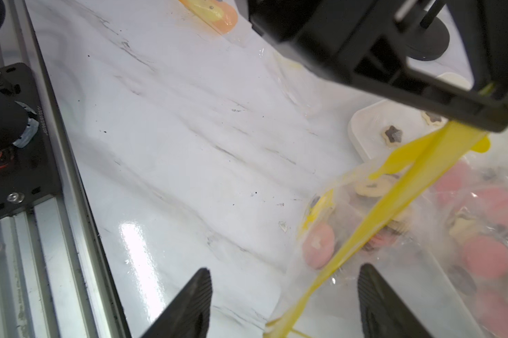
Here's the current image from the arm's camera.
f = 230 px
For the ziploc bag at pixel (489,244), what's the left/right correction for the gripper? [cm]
right 23.1cm
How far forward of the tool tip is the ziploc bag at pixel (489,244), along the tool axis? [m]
approximately 0.128m
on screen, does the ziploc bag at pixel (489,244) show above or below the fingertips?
above
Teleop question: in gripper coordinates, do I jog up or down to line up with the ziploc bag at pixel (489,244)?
down
